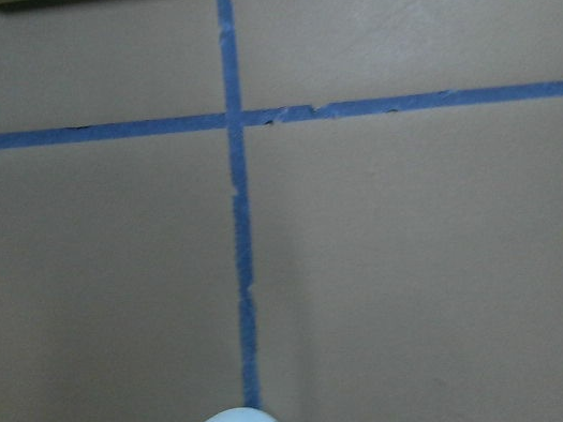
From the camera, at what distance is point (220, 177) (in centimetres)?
30.3

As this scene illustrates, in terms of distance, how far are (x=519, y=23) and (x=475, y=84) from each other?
5.1 centimetres

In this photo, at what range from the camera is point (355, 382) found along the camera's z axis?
284mm

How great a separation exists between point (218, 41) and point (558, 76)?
8.48 inches

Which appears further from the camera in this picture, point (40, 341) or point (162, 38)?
point (162, 38)

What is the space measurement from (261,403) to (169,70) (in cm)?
20.9

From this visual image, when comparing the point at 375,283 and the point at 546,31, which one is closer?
the point at 375,283

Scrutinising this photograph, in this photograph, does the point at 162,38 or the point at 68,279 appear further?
the point at 162,38

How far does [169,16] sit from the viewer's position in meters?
0.319

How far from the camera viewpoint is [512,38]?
0.312 m

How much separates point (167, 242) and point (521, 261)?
0.691 ft

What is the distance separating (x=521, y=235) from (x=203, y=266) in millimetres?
191

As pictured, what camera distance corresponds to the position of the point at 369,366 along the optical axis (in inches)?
11.24

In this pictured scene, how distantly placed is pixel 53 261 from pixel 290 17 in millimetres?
210

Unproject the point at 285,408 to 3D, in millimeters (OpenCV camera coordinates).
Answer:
(2, 113, 283)

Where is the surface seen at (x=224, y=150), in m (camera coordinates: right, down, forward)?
(-0.035, -0.037, 0.305)

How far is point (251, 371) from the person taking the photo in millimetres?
286

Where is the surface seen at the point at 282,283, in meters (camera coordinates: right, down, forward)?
(0.001, 0.043, 0.293)

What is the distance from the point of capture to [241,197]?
0.301 metres

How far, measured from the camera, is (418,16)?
31.5cm

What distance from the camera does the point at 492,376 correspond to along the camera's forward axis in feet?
0.930
